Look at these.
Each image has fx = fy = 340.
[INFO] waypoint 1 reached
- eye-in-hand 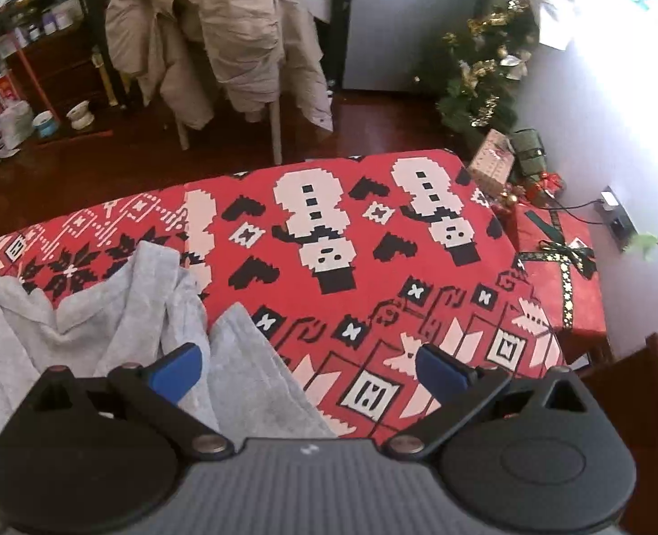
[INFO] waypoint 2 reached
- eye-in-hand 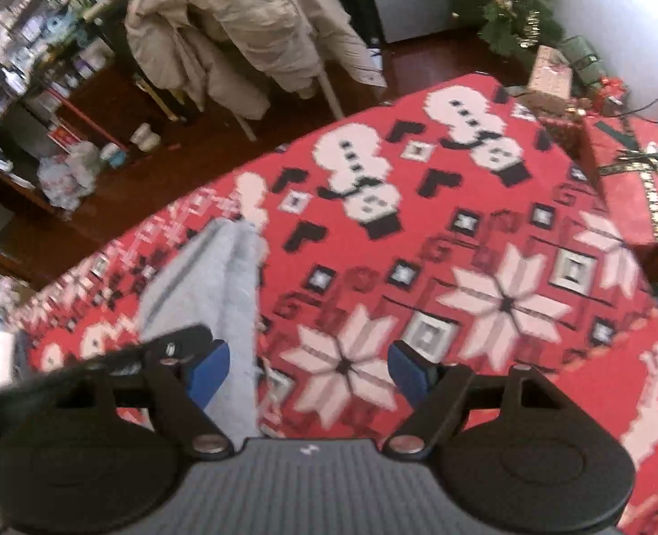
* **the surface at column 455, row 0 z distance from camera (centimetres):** 93.5
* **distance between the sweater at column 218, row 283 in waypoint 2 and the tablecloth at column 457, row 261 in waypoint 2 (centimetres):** 19.6
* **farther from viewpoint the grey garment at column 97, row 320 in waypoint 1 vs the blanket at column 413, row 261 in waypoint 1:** blanket
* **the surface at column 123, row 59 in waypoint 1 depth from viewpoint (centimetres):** 64.0
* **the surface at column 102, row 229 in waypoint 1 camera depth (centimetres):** 29.8
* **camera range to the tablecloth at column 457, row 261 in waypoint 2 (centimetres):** 24.8
